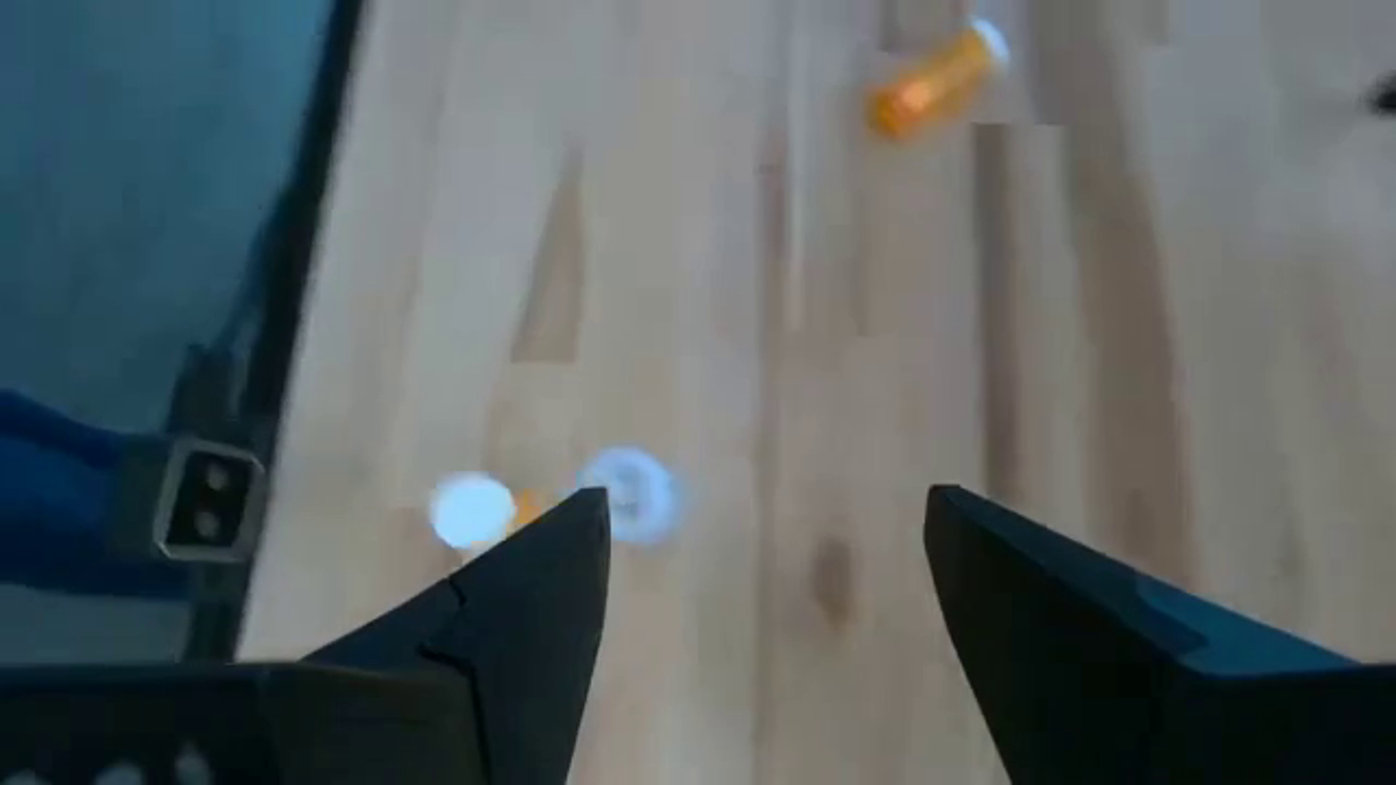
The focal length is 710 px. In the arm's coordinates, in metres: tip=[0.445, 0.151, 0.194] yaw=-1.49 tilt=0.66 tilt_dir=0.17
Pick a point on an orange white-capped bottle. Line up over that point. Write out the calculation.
Orange white-capped bottle: pixel (939, 86)
Going straight down, the gripper lands at: (768, 572)
Offset right in the picture ≈ 0.084 m
Offset up in the picture ≈ 0.223 m
Picture right, in the arm's axes = (cos(yaw), sin(yaw)) = (cos(-1.49), sin(-1.49)) = (0.081, -0.997)
Picture up, in the arm's axes = (-sin(yaw), cos(yaw)) = (0.997, 0.081)
Move = offset right × picture right + offset up × picture up = 0.084 × (0.081, -0.997) + 0.223 × (0.997, 0.081) = (0.229, -0.066) m
Target = tip + move = (0.445, 0.151) + (0.229, -0.066) = (0.674, 0.085) m
Length of the move = √(0.229² + (-0.066)²) = 0.238 m
Lined up already (within 0.02 m)? 0.238 ≥ 0.02, so no
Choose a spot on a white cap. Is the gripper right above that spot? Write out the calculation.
White cap: pixel (472, 500)
Going straight down, the gripper lands at: (768, 572)
Offset right in the picture ≈ -0.102 m
Offset up in the picture ≈ 0.021 m
Picture right, in the arm's axes = (cos(yaw), sin(yaw)) = (cos(-1.49), sin(-1.49)) = (0.081, -0.997)
Picture up, in the arm's axes = (-sin(yaw), cos(yaw)) = (0.997, 0.081)
Move = offset right × picture right + offset up × picture up = -0.102 × (0.081, -0.997) + 0.021 × (0.997, 0.081) = (0.013, 0.103) m
Target = tip + move = (0.445, 0.151) + (0.013, 0.103) = (0.458, 0.254) m
Length of the move = √(0.013² + 0.103²) = 0.104 m
Lined up (within 0.02 m)? 0.104 ≥ 0.02, so no
